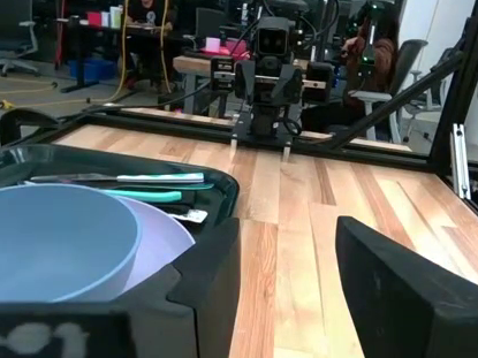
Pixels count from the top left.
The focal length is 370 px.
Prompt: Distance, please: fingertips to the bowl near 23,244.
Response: Estimated at 292 mm.

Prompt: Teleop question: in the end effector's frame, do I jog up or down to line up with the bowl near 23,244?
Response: You'd move down.

